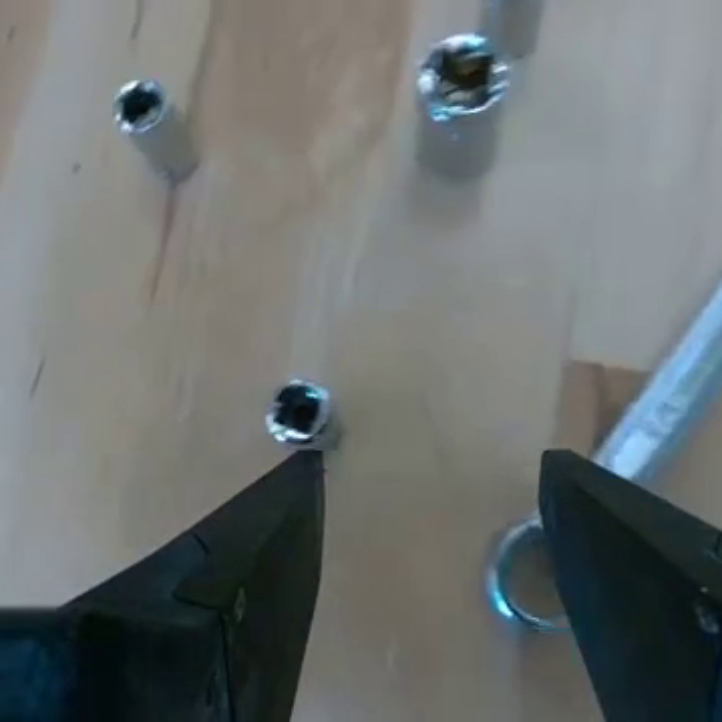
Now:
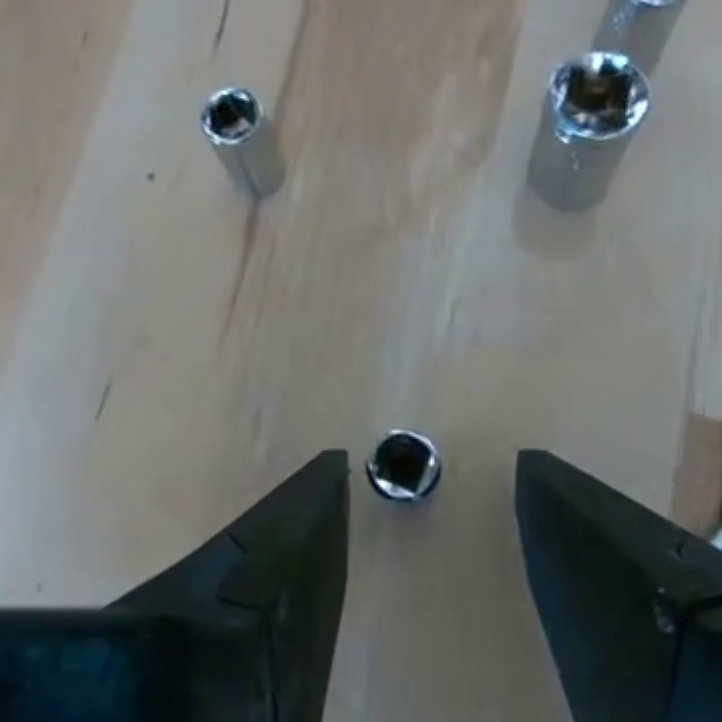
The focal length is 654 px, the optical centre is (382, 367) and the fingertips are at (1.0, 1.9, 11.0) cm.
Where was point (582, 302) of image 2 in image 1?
[470, 265]
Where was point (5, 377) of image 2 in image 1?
out of view
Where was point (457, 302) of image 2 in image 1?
[359, 272]
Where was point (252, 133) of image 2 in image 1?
[160, 121]
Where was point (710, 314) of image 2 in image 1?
[585, 272]
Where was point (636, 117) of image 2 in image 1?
[501, 92]
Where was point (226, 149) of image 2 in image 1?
[139, 138]
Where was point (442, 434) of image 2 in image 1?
[341, 387]
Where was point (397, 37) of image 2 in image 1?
[301, 30]
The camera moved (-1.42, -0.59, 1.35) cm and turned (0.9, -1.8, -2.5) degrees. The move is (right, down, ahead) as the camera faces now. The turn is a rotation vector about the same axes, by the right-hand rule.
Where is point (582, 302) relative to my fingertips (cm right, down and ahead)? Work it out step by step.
Same point in image 1: (470, 265)
Lens distortion: small
Without the rotation = (470, 265) rotated by (-0.9, 1.8, 2.5) degrees = (495, 279)
Disparity in x = 495 − 582 = -87 px
Pixels from centre = 495 − 382 = 113 px
Depth = (focal length × move right − pixels from centre × move ahead) / disparity = (654 × (-1.42) − 113 × 1.35) / (-87) = (-928.68 − 152.55) / (-87) = -1081.23 / (-87) = 12.4 cm
Right of the camera = (x − centre x) × depth / focal length = (582 − 382) × 12.4 / 654 = 3.8 cm
Down from the camera = (y − centre y) × depth / focal length = (302 − 367) × 12.4 / 654 = -1.2 cm
Offset = (right, down, depth) − fingertips = (3.8, -1.2, 12.4) − (1.0, 1.9, 11.0) = (2.8, -3.1, 1.4) cm
Between the fingers? no
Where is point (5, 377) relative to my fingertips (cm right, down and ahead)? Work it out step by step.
Same point in image 1: out of view, so can't triangulate
Estimated depth ≈ 12.9 cm
Right of the camera = (x − centre x) × depth / focal length = (5 − 382) × 12.9 / 654 = -7.4 cm
Down from the camera = (y − centre y) × depth / focal length = (377 − 367) × 12.9 / 654 = 0.2 cm
Offset = (right, down, depth) − fingertips = (-7.4, 0.2, 12.9) − (1.0, 1.9, 11.0) = (-8.4, -1.7, 1.9) cm
Between the fingers? no
